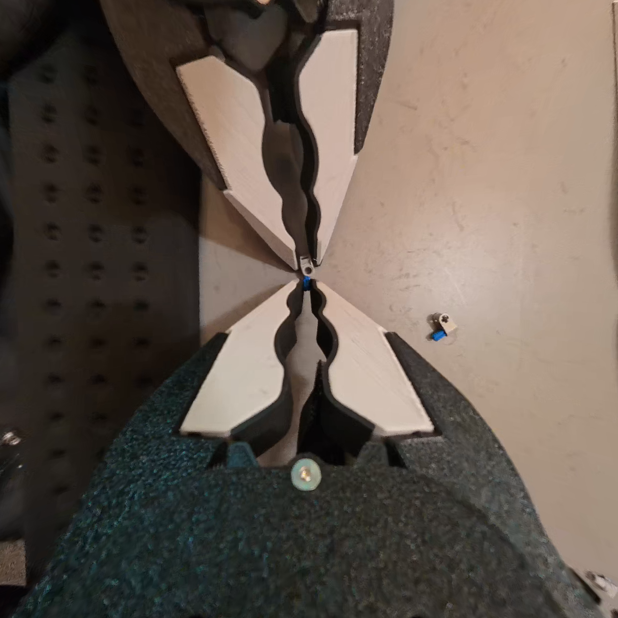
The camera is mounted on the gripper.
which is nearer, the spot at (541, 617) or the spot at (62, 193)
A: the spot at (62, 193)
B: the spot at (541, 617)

B: the spot at (541, 617)

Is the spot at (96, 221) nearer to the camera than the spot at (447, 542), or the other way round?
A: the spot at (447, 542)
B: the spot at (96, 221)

A: the spot at (447, 542)

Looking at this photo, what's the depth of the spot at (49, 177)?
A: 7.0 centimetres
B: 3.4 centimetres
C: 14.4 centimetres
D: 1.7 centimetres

C: 14.4 centimetres

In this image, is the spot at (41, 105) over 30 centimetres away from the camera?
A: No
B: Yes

A: No

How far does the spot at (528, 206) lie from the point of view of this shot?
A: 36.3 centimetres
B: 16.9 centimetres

B: 16.9 centimetres

